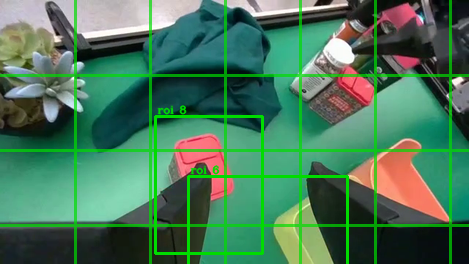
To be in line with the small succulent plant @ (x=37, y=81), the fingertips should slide nineteen centimetres left.
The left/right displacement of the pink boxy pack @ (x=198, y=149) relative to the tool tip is five centimetres left.
